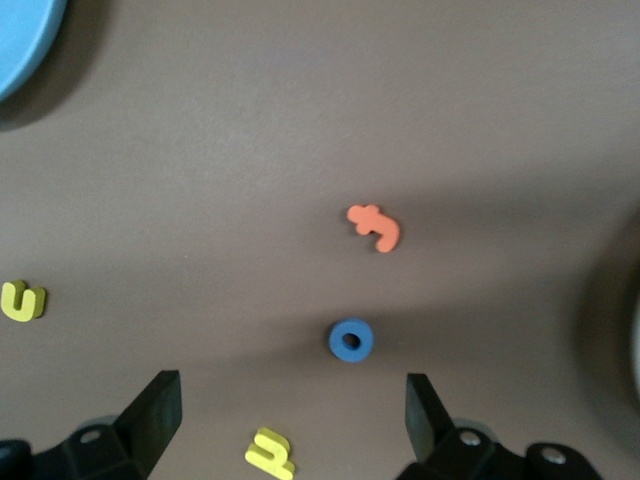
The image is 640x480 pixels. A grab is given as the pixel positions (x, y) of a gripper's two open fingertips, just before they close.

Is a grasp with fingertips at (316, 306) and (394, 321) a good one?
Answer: No

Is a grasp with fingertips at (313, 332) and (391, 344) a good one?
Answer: Yes

